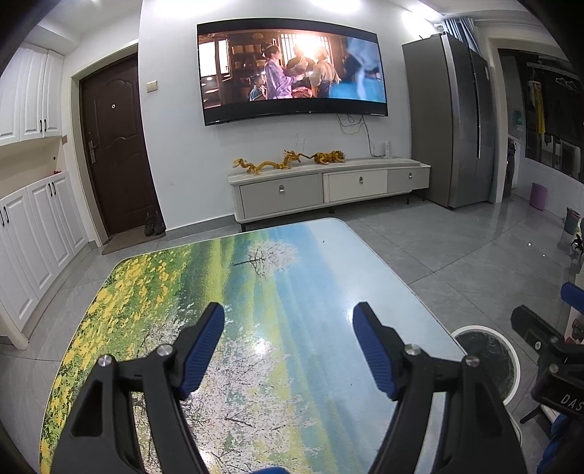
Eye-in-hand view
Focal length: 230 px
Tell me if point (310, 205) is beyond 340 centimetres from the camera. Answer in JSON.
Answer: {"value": false}
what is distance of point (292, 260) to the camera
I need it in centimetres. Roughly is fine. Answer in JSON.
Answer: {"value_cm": 40}
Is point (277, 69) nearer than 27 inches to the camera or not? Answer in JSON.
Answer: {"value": false}
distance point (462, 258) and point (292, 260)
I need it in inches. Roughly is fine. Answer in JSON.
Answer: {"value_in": 48}
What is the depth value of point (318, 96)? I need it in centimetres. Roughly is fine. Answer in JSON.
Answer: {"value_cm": 144}
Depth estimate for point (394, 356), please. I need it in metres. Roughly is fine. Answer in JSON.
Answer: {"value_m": 0.07}
